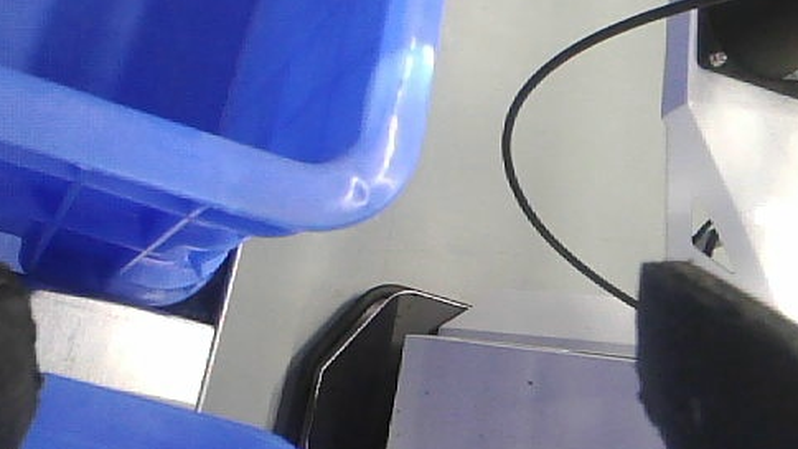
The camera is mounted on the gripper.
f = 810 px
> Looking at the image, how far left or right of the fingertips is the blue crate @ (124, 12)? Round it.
left 9 centimetres
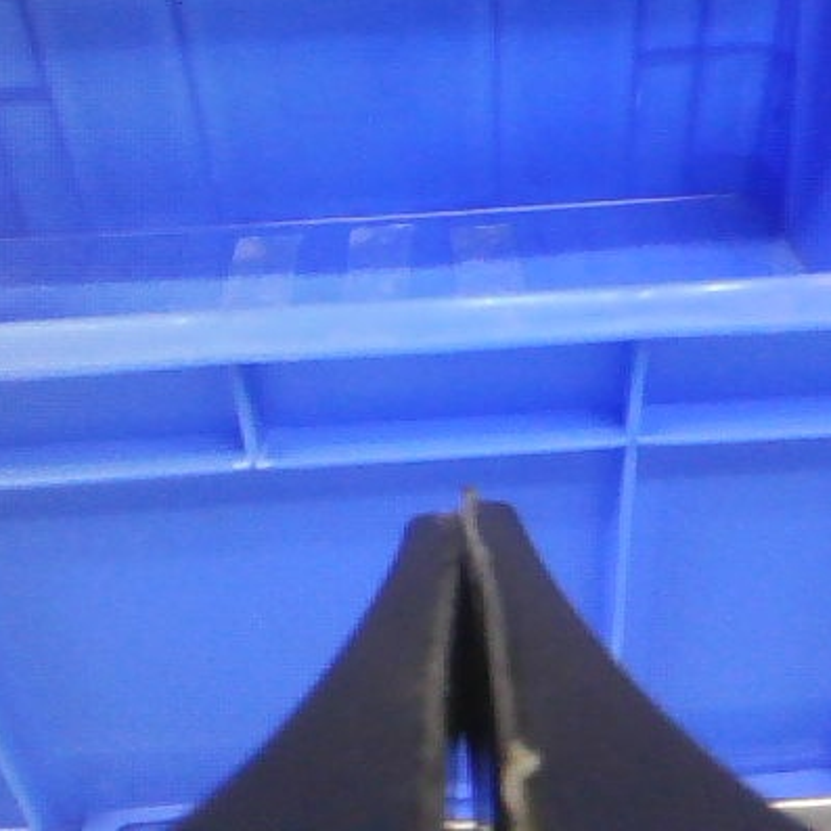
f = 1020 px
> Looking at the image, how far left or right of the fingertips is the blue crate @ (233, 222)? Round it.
left 10 centimetres
